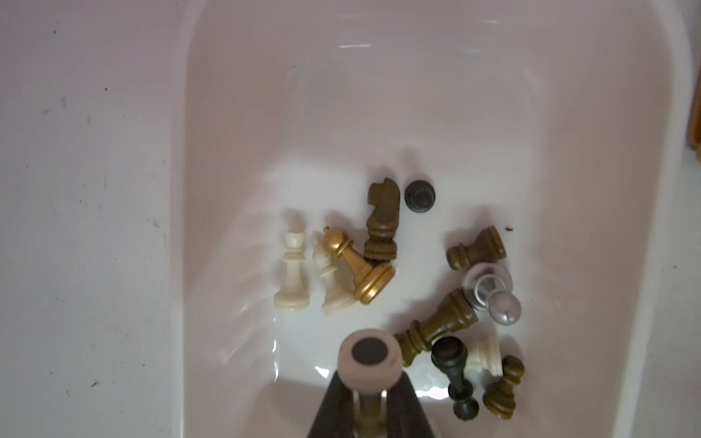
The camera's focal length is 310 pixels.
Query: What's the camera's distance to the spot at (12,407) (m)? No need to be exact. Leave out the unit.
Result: 0.23
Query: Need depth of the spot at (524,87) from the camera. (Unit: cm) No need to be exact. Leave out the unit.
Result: 15
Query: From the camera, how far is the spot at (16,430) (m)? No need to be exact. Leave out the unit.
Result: 0.23
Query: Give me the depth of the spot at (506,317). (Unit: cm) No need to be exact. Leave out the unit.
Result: 15
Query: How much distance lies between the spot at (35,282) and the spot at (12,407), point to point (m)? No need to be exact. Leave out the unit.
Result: 0.09
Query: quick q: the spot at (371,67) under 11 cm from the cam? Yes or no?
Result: no
